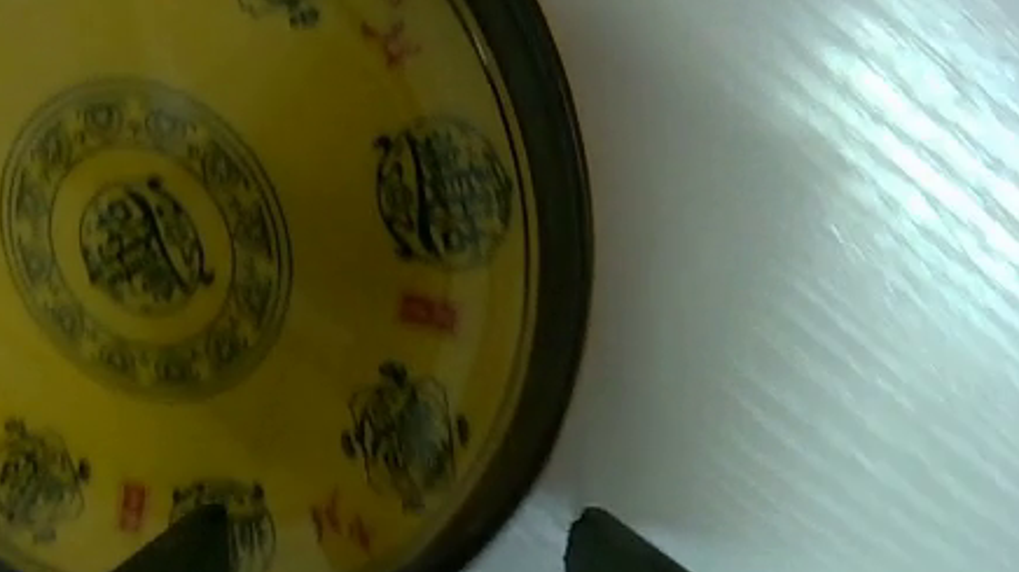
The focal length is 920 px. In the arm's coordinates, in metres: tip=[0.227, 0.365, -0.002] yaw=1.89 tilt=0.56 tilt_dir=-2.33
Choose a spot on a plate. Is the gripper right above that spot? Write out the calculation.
Plate: pixel (141, 197)
Spot straight below the gripper: (399, 523)
Gap right in the image ≈ -0.044 m
Gap up in the image ≈ 0.050 m
Image right, in the arm's axes = (cos(yaw), sin(yaw)) = (cos(1.89), sin(1.89)) = (-0.314, 0.949)
Image up, in the arm's axes = (-sin(yaw), cos(yaw)) = (-0.949, -0.314)
Move = gap right * image right + gap up * image up = -0.044 * (-0.314, 0.949) + 0.050 * (-0.949, -0.314) = (-0.034, -0.057) m
New position = tip + move = (0.227, 0.365) + (-0.034, -0.057) = (0.193, 0.308) m
Length of the move = sqrt((-0.034)^2 + (-0.057)^2) = 0.066 m
Lined up (within 0.02 m)? 0.066 >= 0.02, so no
